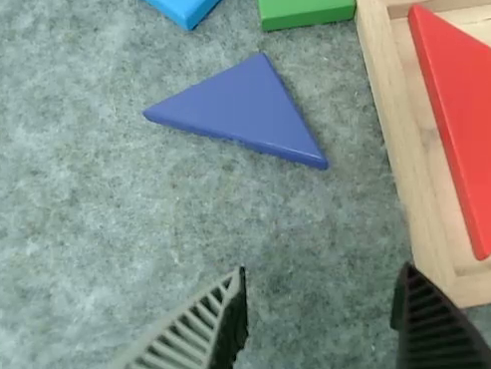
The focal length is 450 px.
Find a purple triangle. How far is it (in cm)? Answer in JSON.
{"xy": [242, 112], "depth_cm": 12.8}
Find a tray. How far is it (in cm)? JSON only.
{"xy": [421, 231], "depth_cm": 11.9}
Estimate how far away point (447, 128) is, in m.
0.129
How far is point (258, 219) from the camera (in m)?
0.124
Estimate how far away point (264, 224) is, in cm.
12.4
